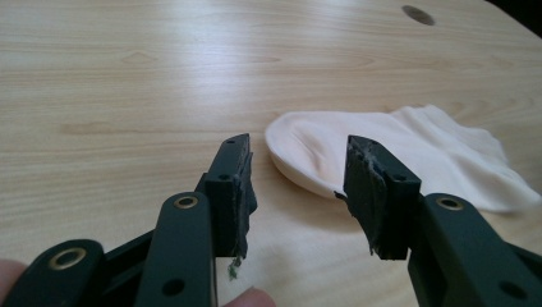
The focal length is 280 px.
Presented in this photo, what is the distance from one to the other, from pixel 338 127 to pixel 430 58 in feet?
0.619

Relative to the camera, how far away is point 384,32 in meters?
0.304

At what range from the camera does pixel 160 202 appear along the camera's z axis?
5.01 inches

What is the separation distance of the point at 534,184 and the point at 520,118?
3.62 inches

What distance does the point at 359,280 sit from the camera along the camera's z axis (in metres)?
0.130

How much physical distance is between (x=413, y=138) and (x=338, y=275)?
0.392ft

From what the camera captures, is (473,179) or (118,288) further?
(473,179)

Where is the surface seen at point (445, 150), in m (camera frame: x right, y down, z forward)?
(0.125, -0.002, 0.197)

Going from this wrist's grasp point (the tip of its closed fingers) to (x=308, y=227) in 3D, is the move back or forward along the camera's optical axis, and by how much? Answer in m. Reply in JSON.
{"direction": "forward", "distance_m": 0.026}

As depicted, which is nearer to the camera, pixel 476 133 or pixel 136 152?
pixel 136 152

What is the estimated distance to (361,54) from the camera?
0.853 ft

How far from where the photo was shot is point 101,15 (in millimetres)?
195

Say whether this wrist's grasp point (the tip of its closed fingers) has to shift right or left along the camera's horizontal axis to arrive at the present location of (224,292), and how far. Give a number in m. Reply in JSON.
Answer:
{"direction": "left", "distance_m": 0.029}

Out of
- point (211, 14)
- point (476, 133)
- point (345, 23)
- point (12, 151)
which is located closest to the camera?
point (12, 151)

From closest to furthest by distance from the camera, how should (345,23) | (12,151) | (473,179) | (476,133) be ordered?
(12,151), (473,179), (476,133), (345,23)

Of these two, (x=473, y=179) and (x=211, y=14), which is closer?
(x=473, y=179)

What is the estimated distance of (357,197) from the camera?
0.096m

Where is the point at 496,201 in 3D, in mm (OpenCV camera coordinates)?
(150, 32, 183)

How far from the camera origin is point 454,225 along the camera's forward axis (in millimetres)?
62

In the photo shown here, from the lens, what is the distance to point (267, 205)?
0.141m

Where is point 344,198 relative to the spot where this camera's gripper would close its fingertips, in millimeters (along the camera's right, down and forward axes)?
(27, 15, 25)

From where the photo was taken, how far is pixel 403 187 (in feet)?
0.241

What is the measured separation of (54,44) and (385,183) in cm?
20.2

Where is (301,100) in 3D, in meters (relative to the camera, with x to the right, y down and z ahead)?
(0.021, -0.038, 0.197)

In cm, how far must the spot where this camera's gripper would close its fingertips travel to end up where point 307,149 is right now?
5.0

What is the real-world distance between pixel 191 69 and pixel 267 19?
0.352 ft

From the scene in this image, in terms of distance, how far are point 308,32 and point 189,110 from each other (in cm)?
15.3
